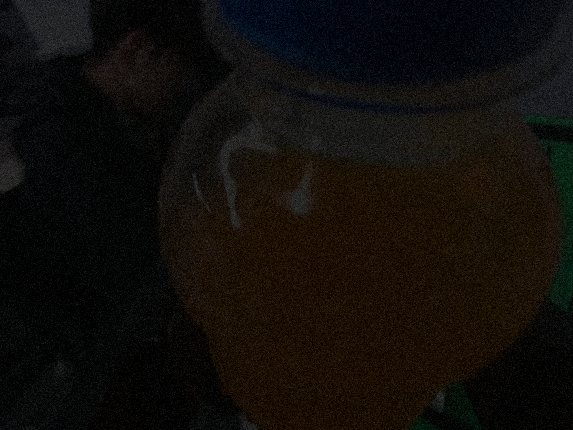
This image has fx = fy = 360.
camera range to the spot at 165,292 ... 7 cm
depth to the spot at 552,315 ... 6 cm
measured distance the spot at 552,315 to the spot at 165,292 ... 7 cm
